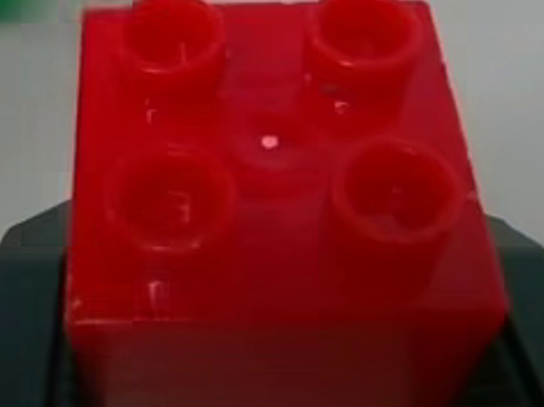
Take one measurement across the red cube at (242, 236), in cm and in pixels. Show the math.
Physical size ≈ 3.1 cm
Edges: (71, 241), (487, 231)
Size in the image = √((487 − 71)² + (241 − 231)²) = 416 px
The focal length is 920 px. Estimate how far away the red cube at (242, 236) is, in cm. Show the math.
Depth = focal length × physical size / size in the image = 920 × 3.1 / 416 = 6.9 cm
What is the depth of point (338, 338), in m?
0.07
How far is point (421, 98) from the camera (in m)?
0.07
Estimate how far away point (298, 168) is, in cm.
7.1
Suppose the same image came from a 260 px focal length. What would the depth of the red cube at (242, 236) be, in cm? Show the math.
Depth = focal length × physical size / size in the image = 260 × 3.1 / 416 = 1.9 cm
